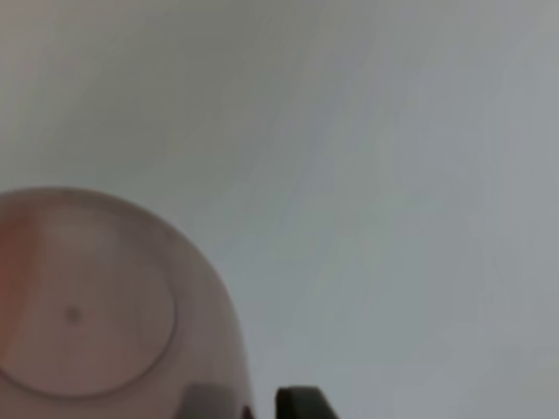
1. Guess how far point (29, 114) is from the lens. (in inches)
8.2 inches
2. Point (293, 88) is less than 13 inches from camera, true? (Y/N)
Y
3. Tell me the distance between the camera and point (513, 151). (in inches)
8.6 inches
4. what is distance between point (513, 151) and point (438, 51)
(in inches)
1.4 inches
5. Depth of point (438, 51) from the viewer, in inches?
8.3 inches
6. Judging from the image, how far is point (338, 0) from point (169, 68), in inches?
1.8 inches
7. In this picture, how far from the camera is point (169, 68), in inches?
8.2 inches
8. Need depth of point (338, 0) from the camera. (in inches)
8.1 inches
